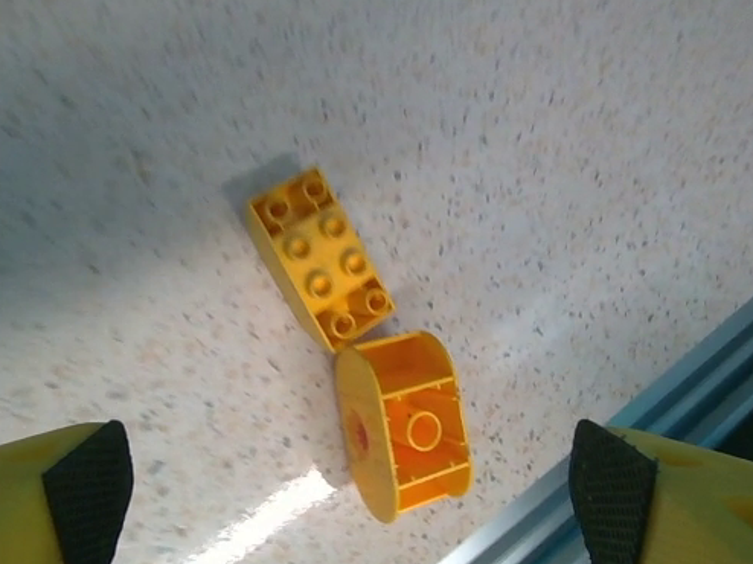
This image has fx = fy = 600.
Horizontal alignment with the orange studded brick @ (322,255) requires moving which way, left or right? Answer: left
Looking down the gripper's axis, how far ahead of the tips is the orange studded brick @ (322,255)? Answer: 0.124 metres
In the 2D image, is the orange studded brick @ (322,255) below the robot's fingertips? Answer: no
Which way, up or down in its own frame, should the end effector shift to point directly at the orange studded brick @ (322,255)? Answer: down
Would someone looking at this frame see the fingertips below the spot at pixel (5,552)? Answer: no
